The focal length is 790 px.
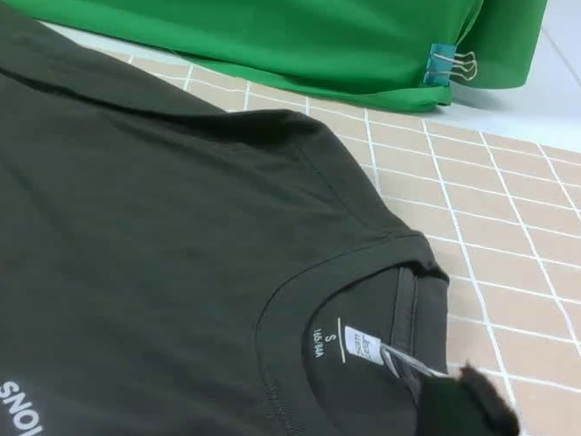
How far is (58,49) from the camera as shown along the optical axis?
1.840 ft

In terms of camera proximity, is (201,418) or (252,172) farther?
(252,172)

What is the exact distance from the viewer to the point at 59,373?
12.56 inches

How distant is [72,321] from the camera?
1.134ft

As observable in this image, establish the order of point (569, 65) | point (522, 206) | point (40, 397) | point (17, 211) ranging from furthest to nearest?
point (569, 65)
point (522, 206)
point (17, 211)
point (40, 397)

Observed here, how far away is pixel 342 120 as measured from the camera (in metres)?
0.591

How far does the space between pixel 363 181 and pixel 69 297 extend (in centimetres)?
20.4

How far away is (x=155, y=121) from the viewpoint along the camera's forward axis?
0.513 m

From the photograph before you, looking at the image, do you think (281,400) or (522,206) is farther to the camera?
(522,206)

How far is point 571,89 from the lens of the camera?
0.762m

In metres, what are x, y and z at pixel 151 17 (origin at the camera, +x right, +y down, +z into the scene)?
(-0.111, -0.161, 0.631)

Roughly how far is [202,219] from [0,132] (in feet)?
0.434

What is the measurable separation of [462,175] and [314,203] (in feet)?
0.442

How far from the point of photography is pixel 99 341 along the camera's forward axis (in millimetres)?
339

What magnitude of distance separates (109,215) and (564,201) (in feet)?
1.037

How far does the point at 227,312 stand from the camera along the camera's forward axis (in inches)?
14.79

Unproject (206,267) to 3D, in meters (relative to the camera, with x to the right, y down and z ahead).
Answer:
(-0.043, 0.025, 0.401)

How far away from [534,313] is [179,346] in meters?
0.201

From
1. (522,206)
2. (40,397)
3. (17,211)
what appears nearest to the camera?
(40,397)

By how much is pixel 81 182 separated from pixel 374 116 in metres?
0.256

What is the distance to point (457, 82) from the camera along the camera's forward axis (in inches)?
26.14

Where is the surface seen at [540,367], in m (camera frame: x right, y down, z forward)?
(0.123, 0.074, 0.400)

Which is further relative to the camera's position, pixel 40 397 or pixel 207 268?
pixel 207 268
